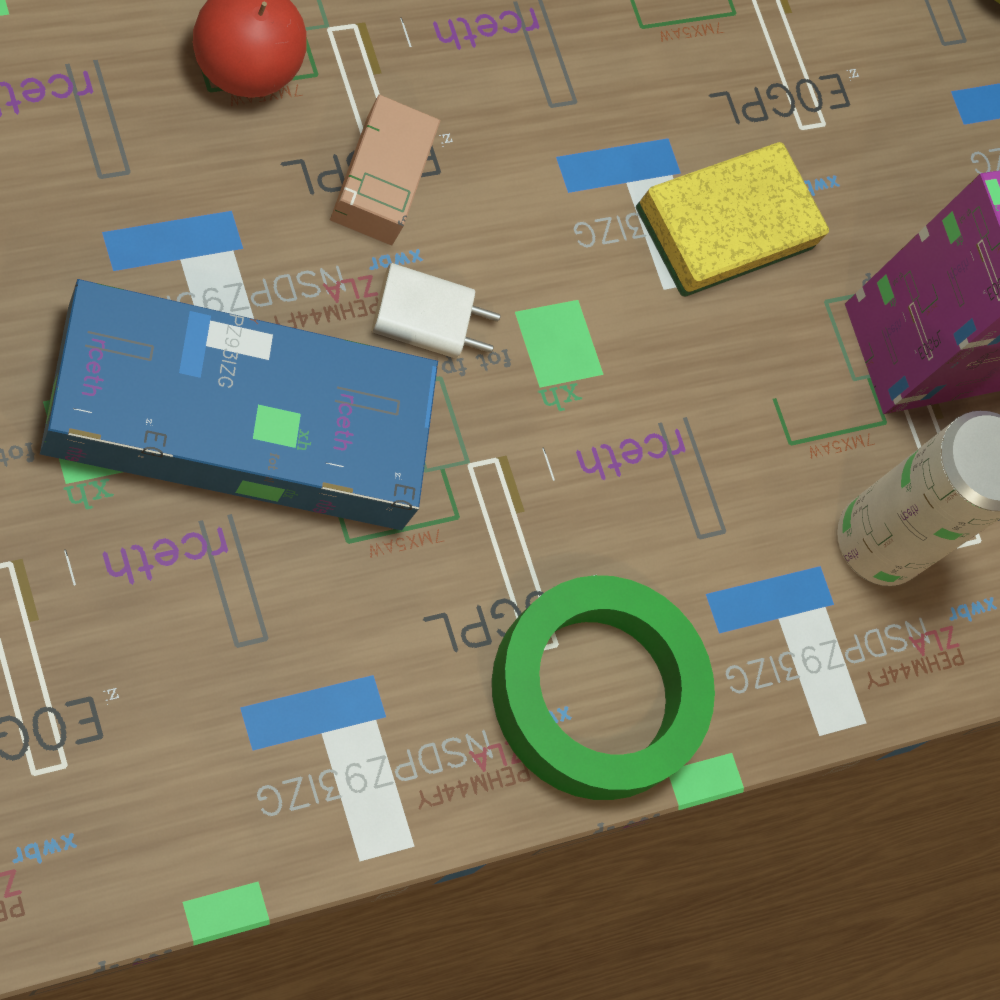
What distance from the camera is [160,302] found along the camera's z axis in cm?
122.5

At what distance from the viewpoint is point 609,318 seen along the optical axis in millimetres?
1338

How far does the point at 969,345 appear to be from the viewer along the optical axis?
1.280 metres

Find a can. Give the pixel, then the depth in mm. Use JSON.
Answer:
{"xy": [926, 503], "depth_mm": 1239}

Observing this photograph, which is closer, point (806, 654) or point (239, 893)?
point (239, 893)

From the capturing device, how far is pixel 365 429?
123.5 centimetres

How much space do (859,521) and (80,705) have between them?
0.419 m

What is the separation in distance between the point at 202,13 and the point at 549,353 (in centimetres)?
25.5

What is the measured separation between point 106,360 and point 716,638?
0.348m

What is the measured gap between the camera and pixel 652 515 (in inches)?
51.41

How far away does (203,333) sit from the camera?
4.024 ft

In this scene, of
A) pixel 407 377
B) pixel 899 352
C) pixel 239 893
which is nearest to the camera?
pixel 239 893

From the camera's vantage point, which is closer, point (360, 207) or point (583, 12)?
point (360, 207)

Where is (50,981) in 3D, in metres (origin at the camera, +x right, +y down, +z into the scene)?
(-0.208, 0.222, 1.136)

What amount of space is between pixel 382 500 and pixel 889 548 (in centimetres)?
27.1

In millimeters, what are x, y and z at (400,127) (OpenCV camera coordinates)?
(-53, -198, 1309)

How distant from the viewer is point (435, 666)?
124.2 centimetres

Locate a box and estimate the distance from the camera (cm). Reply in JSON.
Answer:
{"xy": [240, 406], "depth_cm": 121.9}

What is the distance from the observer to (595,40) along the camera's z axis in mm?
1395
